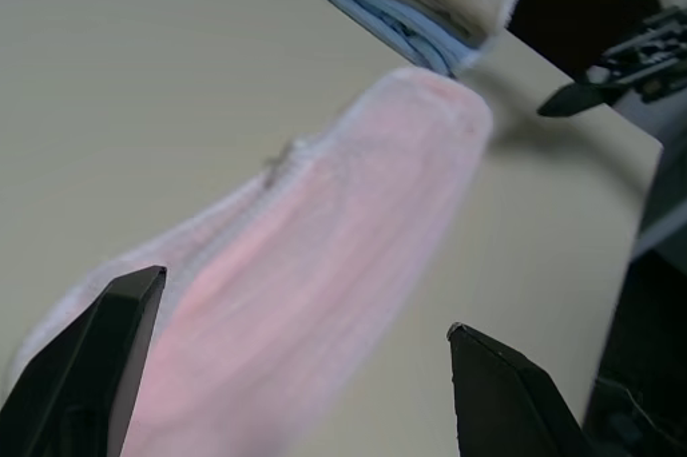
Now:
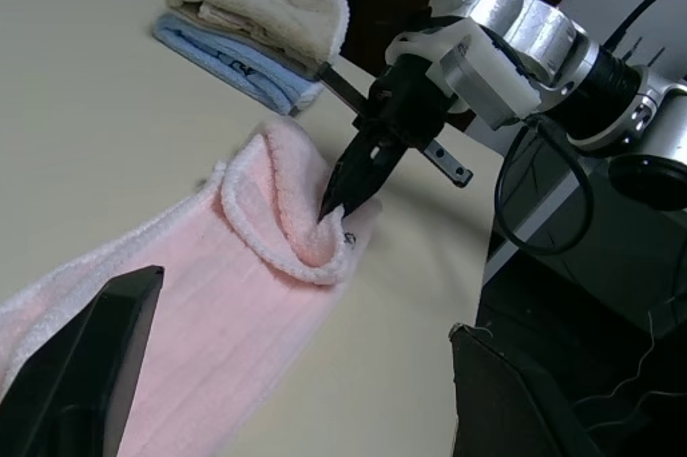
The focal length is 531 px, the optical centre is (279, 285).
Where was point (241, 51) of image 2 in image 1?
[406, 13]
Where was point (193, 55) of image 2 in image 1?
[357, 14]
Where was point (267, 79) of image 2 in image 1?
[428, 43]
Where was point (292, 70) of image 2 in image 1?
[454, 35]
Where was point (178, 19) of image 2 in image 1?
out of view
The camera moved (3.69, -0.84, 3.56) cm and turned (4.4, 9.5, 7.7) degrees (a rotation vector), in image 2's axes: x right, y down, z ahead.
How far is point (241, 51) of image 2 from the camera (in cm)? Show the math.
Same point in image 1: (406, 13)
Lens distortion: small
Corrected for the turn = (406, 13) rotated by (-4.4, -9.5, -7.7) degrees = (281, 59)
Disparity in x = 281 − 241 = 40 px
Pixels from centre = 281 − 279 = 2 px
Depth = (focal length × move right − pixels from centre × move ahead) / disparity = (531 × 3.69 − 2 × 3.56) / 40 = (1959.39 − 7.12) / 40 = 1952.27 / 40 = 48.8 cm
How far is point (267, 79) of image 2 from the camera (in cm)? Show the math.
Same point in image 1: (428, 43)
Lens distortion: small
Corrected for the turn = (428, 43) rotated by (-4.4, -9.5, -7.7) degrees = (305, 85)
Disparity in x = 305 − 267 = 38 px
Pixels from centre = 305 − 279 = 26 px
Depth = (focal length × move right − pixels from centre × move ahead) / disparity = (531 × 3.69 − 26 × 3.56) / 38 = (1959.39 − 92.56) / 38 = 1866.83 / 38 = 49.1 cm
